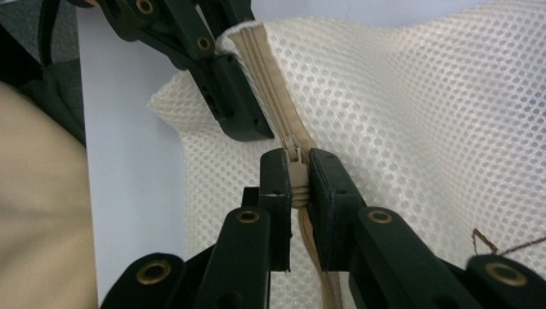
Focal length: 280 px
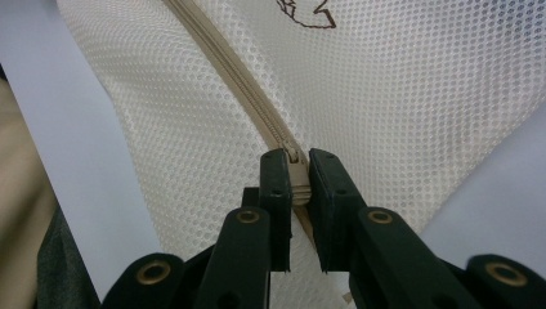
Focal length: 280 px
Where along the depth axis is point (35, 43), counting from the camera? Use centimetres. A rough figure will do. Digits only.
20
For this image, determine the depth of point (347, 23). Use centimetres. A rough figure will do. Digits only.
18
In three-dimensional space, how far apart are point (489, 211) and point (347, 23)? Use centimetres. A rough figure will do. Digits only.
14
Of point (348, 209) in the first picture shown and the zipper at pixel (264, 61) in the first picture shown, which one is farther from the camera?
zipper at pixel (264, 61) in the first picture shown
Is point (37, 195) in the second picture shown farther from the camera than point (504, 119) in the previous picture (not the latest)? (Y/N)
Y.
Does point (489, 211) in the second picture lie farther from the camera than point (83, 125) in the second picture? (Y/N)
N.
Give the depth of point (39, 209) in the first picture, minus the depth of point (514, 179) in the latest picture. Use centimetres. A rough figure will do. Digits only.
4
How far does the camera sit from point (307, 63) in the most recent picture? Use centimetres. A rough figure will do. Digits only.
17
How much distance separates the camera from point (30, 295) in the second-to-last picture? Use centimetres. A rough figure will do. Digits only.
17
